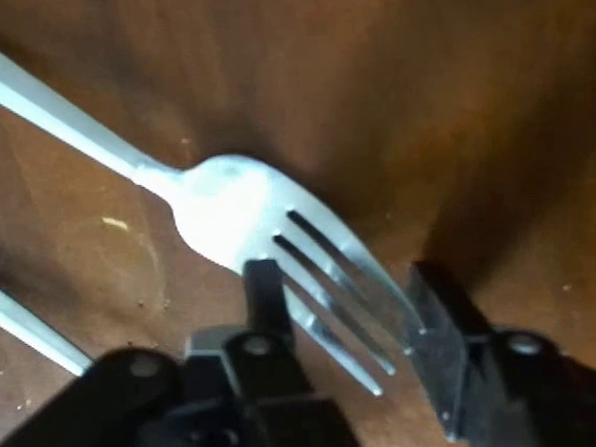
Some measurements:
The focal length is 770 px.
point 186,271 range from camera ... 194mm.
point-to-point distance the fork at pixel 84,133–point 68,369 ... 70mm.
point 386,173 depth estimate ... 172mm.
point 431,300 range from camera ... 155mm.
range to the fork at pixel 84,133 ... 187mm.
